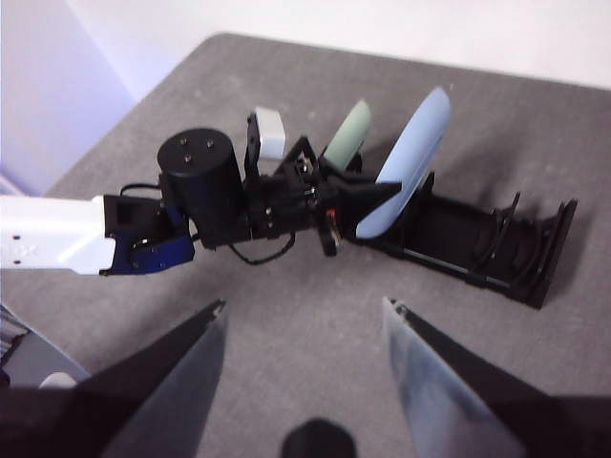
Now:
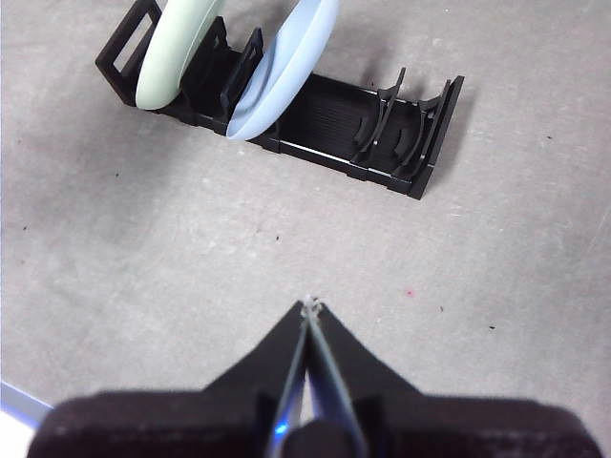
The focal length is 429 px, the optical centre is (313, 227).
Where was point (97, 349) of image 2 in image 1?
[241, 419]
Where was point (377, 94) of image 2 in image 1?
[493, 213]
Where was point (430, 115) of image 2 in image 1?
[546, 233]
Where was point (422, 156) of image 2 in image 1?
[539, 270]
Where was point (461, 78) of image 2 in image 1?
[575, 201]
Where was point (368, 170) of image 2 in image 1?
[486, 279]
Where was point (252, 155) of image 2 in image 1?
[378, 260]
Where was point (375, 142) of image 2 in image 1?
[493, 254]
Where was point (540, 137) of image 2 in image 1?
out of view
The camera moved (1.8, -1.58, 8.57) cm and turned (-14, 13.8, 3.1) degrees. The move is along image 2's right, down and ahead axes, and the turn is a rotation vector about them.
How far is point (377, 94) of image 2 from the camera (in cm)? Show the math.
In image 1: (493, 213)
Lens distortion: small
Without the rotation = (493, 213) rotated by (14, -13.8, -3.1) degrees = (381, 102)
Shift in y = 102 - 94 = 8 px, too small to triangulate
Depth ~ 53.0 cm
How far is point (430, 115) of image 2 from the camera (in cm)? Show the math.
In image 1: (546, 233)
Lens distortion: small
Without the rotation = (546, 233) rotated by (14, -13.8, -3.1) degrees = (427, 121)
Shift in y = 121 - 115 = 6 px, too small to triangulate
Depth ~ 50.0 cm
